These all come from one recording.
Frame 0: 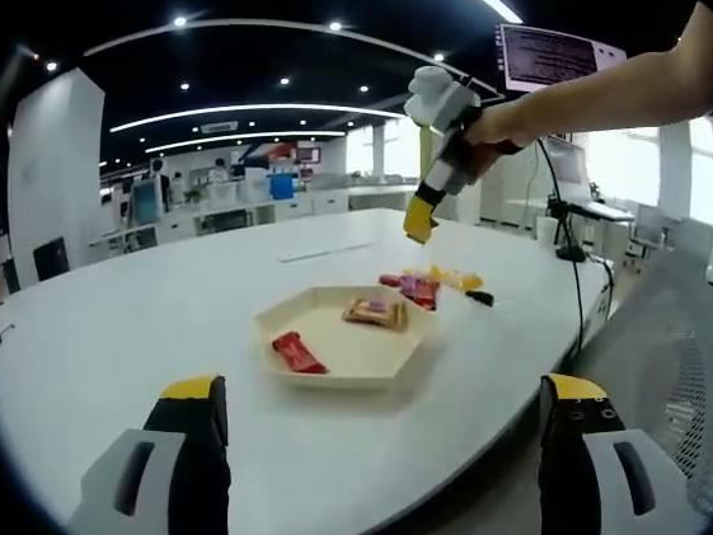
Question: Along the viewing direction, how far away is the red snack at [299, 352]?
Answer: approximately 27.0 centimetres

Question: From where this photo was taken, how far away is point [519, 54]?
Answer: approximately 60.2 centimetres

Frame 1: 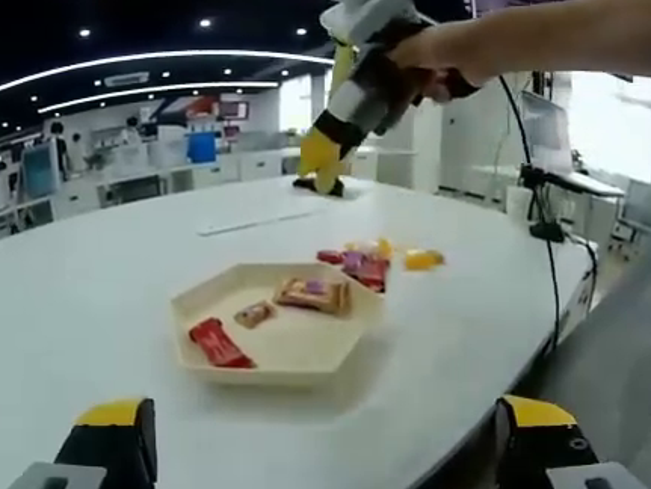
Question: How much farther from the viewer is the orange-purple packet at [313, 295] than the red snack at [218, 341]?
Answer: approximately 8.2 centimetres

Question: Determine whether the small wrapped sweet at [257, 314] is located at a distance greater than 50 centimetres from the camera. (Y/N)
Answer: N

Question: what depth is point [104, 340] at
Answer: approximately 27.5 centimetres

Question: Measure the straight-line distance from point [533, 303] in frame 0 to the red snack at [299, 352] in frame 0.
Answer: approximately 36.6 centimetres

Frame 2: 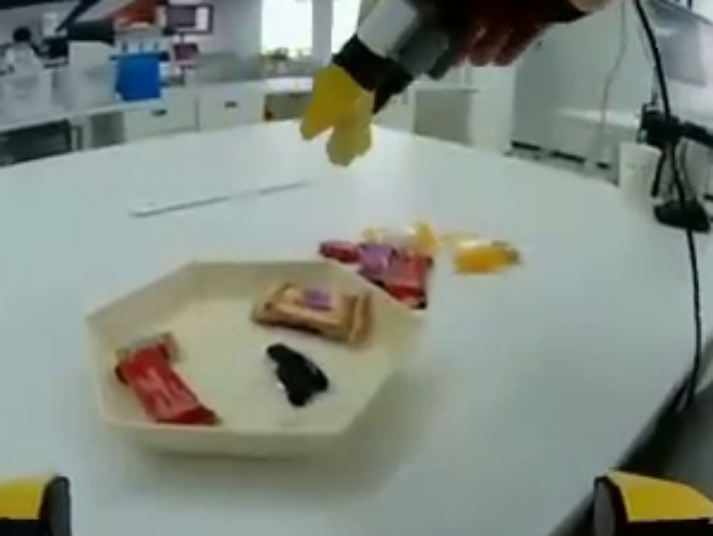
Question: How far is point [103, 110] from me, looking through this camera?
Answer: approximately 216.0 centimetres

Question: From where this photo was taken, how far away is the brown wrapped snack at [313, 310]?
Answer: approximately 34.4 centimetres

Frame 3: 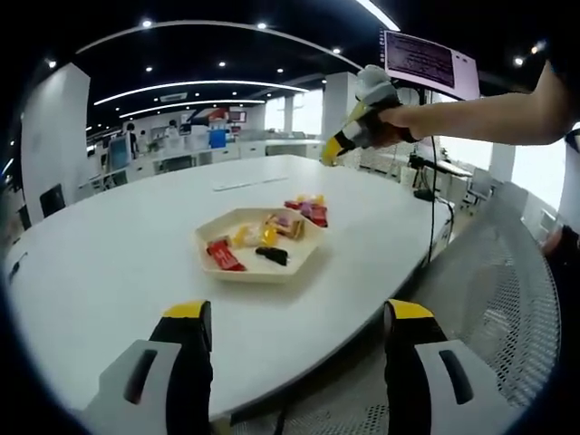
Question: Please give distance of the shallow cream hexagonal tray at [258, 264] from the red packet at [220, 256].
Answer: approximately 5.7 centimetres

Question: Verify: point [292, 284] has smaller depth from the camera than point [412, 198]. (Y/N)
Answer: Y

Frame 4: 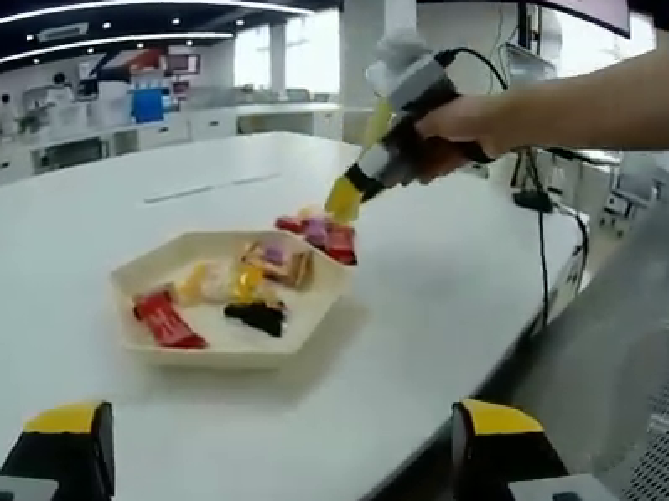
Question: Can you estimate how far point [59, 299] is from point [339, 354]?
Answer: approximately 28.5 centimetres

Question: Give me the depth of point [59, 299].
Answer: approximately 27.9 centimetres

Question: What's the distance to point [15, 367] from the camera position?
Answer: approximately 18.5 centimetres

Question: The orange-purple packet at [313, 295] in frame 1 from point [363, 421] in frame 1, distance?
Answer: approximately 16.3 centimetres

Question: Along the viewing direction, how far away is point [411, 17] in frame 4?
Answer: approximately 385.1 centimetres

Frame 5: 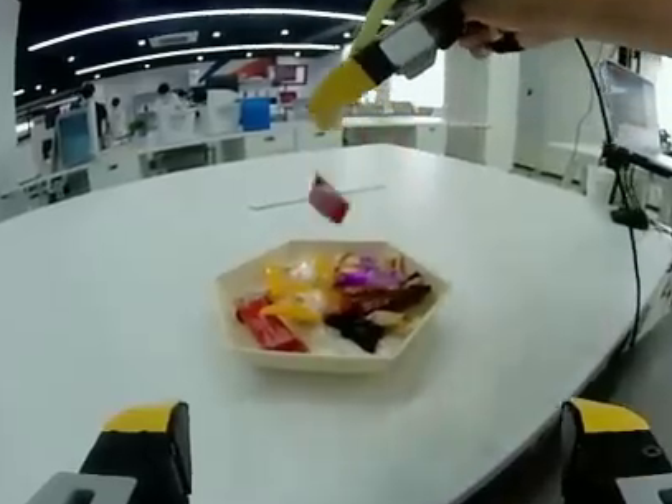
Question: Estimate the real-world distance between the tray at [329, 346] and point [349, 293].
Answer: approximately 5.7 centimetres

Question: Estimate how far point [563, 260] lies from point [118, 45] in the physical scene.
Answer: approximately 695.3 centimetres

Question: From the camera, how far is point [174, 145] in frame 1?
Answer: approximately 228.5 centimetres

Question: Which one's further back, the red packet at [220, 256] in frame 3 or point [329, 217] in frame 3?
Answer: point [329, 217] in frame 3

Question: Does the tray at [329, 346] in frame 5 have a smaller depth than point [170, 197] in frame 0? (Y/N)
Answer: Y

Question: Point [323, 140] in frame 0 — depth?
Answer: approximately 549.6 centimetres

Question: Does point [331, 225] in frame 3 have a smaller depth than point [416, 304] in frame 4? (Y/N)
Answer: N

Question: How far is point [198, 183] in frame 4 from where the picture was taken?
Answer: approximately 66.0 centimetres

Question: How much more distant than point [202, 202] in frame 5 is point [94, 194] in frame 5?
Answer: approximately 20.7 centimetres

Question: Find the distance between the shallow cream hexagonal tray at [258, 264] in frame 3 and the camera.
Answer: approximately 26.9 centimetres

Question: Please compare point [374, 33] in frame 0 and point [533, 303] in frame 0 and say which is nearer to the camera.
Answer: point [533, 303] in frame 0

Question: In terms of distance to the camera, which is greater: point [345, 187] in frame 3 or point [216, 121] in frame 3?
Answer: point [216, 121] in frame 3

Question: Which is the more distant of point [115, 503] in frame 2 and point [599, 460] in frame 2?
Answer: point [599, 460] in frame 2

